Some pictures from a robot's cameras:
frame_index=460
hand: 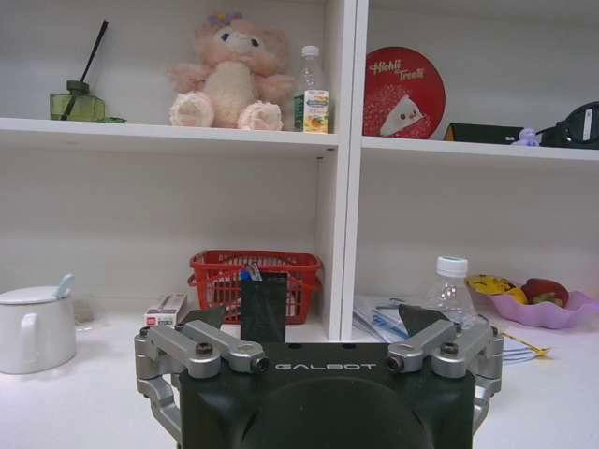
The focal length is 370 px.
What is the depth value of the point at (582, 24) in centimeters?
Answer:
81.5cm
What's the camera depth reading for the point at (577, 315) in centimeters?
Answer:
63.3cm
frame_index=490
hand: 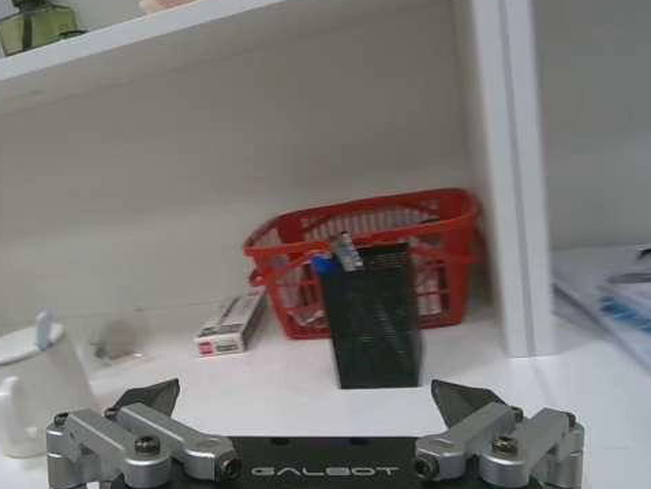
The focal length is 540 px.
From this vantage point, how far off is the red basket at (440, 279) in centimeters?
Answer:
53.3cm
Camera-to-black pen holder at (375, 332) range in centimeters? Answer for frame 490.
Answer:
44.2cm
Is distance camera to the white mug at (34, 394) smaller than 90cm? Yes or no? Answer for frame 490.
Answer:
yes
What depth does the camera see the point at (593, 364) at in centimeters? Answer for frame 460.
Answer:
55.0cm
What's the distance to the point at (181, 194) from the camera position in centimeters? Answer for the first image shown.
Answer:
79.3cm
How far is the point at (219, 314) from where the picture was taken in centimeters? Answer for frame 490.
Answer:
63.9cm
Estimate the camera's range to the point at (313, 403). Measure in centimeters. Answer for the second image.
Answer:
45.0cm
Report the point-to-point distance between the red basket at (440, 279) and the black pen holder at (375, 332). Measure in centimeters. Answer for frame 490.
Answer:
12.1cm
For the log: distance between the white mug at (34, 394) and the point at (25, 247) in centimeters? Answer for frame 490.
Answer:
44.4cm
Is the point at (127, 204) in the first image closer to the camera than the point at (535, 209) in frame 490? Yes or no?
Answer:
no
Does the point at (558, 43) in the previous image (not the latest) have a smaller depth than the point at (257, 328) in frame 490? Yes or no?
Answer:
no
